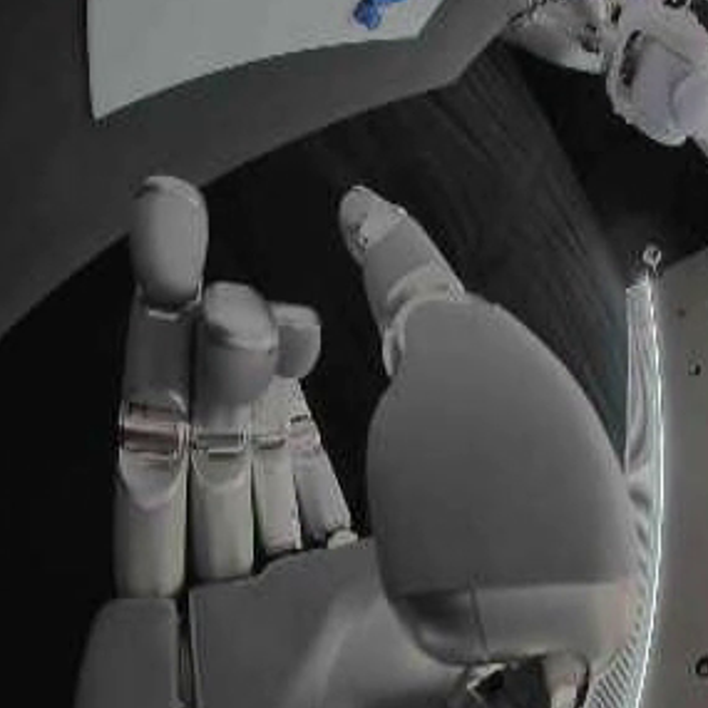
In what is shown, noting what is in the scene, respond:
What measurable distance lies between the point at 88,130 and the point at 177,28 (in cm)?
7.4

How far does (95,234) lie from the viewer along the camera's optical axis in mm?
222

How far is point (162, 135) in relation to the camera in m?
0.207

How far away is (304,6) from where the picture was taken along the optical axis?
0.195 metres

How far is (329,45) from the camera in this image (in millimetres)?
272

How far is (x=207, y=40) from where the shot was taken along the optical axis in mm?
162

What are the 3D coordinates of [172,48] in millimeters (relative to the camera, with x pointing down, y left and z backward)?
(-142, 106, -147)

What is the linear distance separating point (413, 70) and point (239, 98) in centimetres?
36.8

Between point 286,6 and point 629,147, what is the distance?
331.5cm

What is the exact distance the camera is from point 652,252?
241.9cm

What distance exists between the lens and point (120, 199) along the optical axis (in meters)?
0.219

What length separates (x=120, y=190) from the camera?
212 millimetres

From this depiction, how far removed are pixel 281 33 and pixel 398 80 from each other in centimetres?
34.0

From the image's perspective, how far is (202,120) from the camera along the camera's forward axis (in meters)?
0.230

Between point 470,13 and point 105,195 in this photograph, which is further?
point 470,13

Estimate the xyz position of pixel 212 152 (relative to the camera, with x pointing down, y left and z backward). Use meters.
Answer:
(-0.151, 0.133, -0.277)

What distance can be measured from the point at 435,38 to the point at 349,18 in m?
0.265

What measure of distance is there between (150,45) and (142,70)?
14 mm

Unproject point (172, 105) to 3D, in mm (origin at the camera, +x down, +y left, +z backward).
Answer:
(-140, 129, -192)
